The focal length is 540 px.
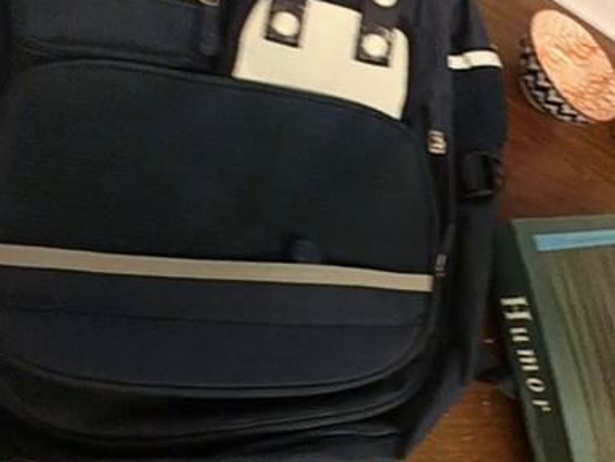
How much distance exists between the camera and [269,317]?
25.1 centimetres

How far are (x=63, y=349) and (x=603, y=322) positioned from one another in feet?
1.066

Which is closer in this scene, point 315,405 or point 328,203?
point 315,405

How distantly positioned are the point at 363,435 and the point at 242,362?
0.069 meters

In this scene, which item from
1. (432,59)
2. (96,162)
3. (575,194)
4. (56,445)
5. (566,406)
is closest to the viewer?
(56,445)

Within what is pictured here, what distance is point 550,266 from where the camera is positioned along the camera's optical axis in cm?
32.7

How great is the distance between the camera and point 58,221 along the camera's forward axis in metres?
0.225

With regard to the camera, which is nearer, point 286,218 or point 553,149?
point 286,218

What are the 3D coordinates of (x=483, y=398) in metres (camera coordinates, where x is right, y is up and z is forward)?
(0.119, -0.117, 0.346)

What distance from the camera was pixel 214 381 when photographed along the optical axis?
9.06 inches

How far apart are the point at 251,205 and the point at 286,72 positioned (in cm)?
8.3

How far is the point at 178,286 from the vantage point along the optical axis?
239 mm

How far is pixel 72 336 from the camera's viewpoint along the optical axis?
0.215 metres

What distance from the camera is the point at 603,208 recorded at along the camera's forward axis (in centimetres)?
46.0

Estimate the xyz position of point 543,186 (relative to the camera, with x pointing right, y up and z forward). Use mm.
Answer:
(206, 39, 436)

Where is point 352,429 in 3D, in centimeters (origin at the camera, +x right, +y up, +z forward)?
(2.0, -9.5, 24.6)

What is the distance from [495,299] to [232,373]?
0.619 feet

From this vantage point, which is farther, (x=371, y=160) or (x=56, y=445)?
(x=371, y=160)

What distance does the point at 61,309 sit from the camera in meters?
0.217

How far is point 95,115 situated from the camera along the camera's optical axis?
0.807 feet

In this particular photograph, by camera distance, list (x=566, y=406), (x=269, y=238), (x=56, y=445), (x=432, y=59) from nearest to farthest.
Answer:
(x=56, y=445), (x=269, y=238), (x=566, y=406), (x=432, y=59)

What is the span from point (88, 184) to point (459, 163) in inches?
9.27

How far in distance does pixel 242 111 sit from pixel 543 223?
0.212 metres
